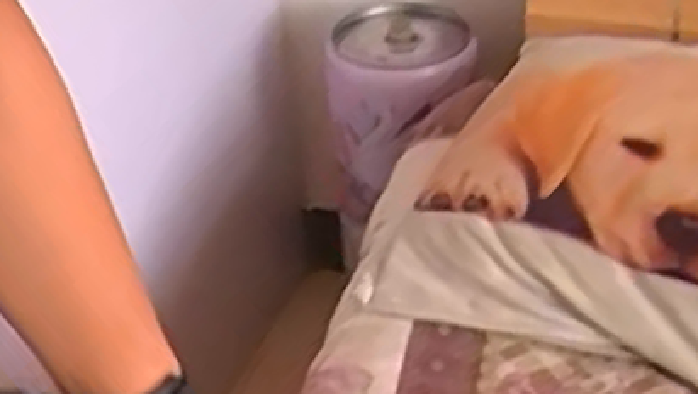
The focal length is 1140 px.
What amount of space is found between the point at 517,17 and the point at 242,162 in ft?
1.666

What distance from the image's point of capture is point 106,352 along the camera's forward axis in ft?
1.631

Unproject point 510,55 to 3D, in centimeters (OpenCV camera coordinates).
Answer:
(17.1, -15.0, 119.9)

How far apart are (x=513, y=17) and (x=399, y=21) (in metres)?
0.147

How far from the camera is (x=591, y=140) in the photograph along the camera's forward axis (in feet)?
3.014

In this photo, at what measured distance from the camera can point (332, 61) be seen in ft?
4.069

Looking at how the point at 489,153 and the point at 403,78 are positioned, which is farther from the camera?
the point at 403,78

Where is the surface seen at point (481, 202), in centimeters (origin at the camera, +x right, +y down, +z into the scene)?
(10.9, 0.5, 93.3)

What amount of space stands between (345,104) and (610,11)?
30.2 centimetres

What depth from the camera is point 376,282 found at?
3.064 ft

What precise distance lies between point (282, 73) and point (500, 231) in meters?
0.642

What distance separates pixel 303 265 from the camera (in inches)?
60.88

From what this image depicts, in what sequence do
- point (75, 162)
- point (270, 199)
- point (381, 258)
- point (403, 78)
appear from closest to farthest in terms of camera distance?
point (75, 162)
point (381, 258)
point (403, 78)
point (270, 199)

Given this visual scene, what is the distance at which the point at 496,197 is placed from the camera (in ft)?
3.038

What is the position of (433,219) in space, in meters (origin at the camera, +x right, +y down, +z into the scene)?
(0.070, 0.019, 0.935)

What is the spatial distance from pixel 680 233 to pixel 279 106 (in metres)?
0.733

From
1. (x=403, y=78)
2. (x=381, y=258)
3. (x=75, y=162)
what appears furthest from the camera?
(x=403, y=78)

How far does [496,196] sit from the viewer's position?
92.7 cm

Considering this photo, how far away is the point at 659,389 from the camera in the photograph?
2.723 ft

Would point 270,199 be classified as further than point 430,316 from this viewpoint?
Yes

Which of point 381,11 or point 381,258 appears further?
point 381,11

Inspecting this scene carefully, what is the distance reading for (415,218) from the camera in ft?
3.103

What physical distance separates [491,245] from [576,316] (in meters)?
0.089
